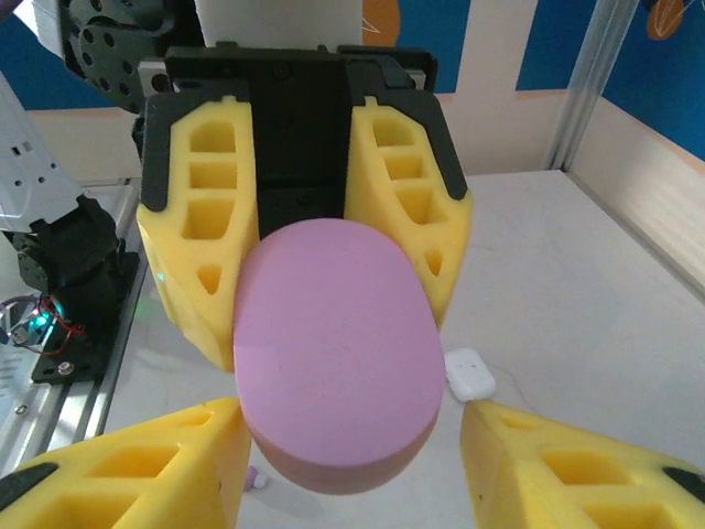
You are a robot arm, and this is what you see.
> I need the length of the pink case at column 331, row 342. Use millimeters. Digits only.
58
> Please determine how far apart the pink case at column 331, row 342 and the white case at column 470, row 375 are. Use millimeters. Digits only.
387
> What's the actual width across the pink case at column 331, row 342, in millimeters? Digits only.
40
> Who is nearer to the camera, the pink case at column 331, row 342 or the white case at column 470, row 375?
pink case
